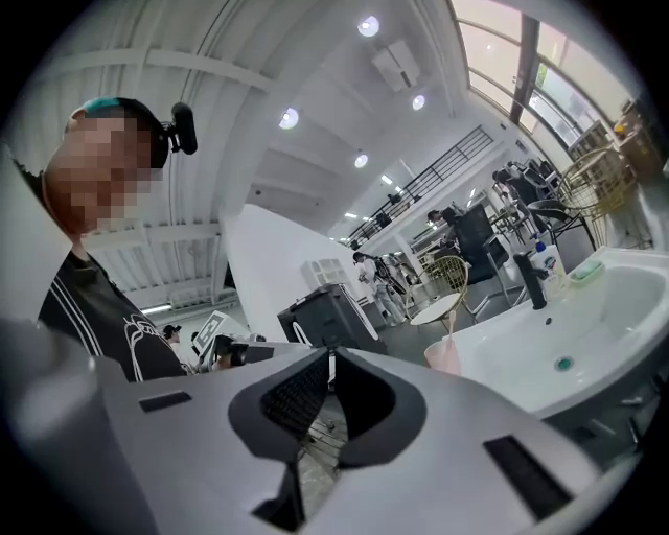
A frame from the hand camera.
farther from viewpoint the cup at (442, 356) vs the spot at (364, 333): spot at (364, 333)
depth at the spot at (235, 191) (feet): 4.7
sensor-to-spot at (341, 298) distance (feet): 5.1
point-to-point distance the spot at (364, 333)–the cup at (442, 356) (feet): 4.3
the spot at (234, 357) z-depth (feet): 0.5
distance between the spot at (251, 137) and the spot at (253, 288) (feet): 4.6
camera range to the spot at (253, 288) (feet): 4.8
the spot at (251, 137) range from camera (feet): 3.3
